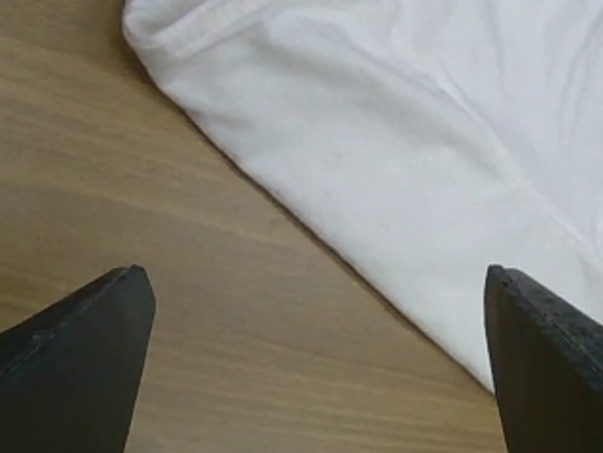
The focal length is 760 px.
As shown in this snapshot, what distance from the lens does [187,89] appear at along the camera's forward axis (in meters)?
0.256

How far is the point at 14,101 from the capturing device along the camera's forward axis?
9.65 inches

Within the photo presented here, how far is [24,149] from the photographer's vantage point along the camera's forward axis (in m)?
0.247

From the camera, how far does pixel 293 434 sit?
29.7cm

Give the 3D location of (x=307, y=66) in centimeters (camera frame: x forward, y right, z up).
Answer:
(26.9, 0.2, 5.7)

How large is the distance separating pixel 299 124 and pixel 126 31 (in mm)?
69

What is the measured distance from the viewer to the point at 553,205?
339 mm

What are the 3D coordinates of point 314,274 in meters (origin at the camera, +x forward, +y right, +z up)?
(0.299, 0.006, -0.019)

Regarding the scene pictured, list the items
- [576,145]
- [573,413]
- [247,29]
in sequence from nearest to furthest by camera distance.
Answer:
[573,413], [247,29], [576,145]

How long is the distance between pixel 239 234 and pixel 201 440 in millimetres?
76

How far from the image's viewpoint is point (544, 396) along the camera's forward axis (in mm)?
111

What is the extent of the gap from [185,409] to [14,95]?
12.3 cm

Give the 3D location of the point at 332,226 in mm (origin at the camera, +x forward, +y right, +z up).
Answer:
(290, 12, 0)

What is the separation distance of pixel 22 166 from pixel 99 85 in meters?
0.037

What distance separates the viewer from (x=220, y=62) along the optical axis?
0.255m

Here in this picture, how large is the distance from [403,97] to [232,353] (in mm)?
117

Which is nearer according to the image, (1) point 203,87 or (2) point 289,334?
(1) point 203,87

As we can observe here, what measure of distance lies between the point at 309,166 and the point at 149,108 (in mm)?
61

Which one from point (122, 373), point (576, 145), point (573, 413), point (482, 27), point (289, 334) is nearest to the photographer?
point (573, 413)

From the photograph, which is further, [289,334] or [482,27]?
[482,27]

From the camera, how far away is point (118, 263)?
0.263 m

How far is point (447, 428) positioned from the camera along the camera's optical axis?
0.334 m

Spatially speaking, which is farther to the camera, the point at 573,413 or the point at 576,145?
the point at 576,145
